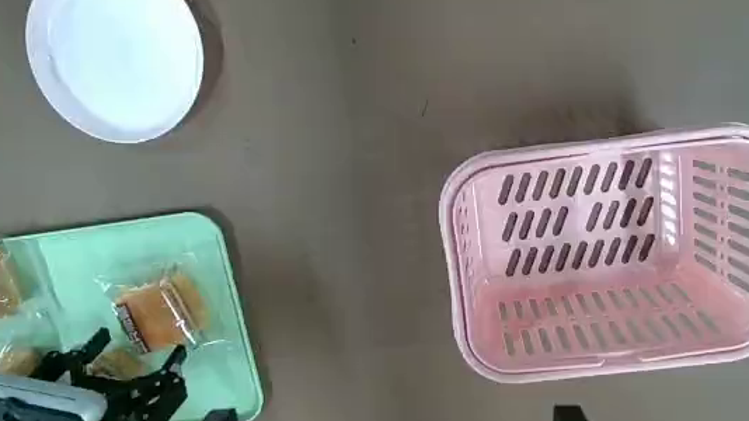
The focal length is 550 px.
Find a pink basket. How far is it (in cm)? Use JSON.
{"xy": [620, 253], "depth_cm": 59.0}
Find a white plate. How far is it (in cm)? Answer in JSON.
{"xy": [115, 55], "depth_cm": 56.5}
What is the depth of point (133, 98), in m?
0.57
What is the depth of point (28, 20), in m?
0.55
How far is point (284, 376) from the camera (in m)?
0.65
